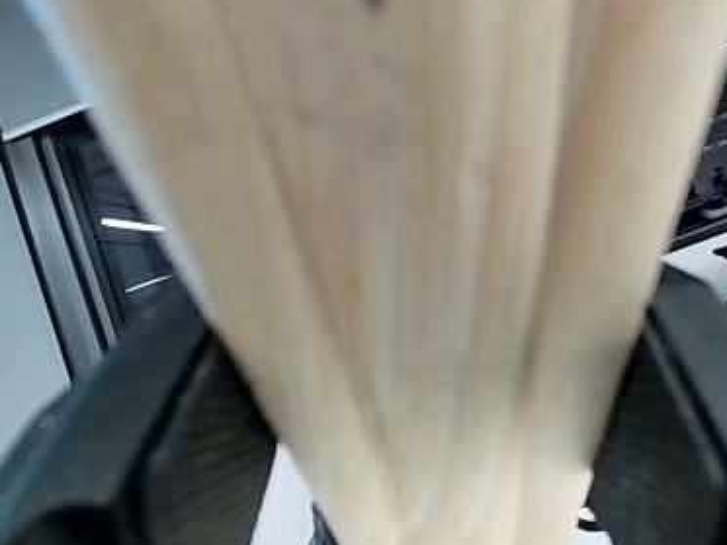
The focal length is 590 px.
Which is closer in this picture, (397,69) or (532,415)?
(397,69)

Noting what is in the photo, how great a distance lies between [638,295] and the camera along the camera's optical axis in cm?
6.1

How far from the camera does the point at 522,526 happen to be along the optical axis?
9.4cm

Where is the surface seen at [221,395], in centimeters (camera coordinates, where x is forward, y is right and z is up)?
(6.7, -1.5, -1.3)

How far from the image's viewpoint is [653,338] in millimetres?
62

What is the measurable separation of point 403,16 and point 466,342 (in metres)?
0.04

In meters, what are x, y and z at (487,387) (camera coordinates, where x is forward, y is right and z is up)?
(0.069, 0.015, -0.013)

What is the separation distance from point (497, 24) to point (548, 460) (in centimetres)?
5.7

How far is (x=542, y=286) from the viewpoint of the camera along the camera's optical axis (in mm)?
61

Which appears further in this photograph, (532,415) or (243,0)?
(532,415)

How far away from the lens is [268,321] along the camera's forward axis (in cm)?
6.5

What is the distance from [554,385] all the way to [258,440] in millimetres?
37

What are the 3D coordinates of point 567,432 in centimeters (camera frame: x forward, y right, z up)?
(7.4, 2.6, -2.0)

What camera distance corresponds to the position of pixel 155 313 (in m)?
0.07

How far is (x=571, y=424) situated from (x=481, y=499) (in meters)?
0.02

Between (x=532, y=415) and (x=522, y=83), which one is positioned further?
(x=532, y=415)

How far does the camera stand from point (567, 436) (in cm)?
7.5

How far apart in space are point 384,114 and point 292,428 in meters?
0.04

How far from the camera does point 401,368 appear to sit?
0.07 m

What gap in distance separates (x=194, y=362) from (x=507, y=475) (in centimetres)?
4.5

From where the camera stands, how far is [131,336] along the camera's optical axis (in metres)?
0.07
